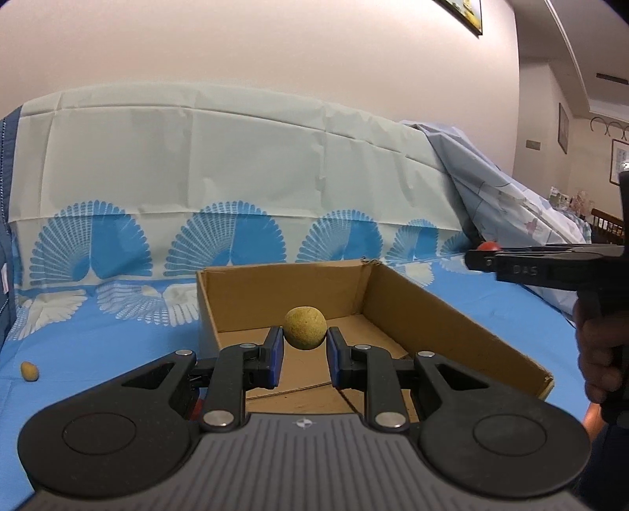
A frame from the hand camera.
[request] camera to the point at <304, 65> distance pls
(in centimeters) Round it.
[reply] Around 74 centimeters.
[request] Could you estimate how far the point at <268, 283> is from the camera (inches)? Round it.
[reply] Around 16 inches.
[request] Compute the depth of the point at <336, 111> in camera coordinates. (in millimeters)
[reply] Around 698 millimeters.
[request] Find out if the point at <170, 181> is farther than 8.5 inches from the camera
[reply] Yes.
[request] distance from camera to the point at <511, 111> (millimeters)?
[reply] Around 1437 millimeters.
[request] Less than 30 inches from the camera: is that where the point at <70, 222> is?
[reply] Yes.
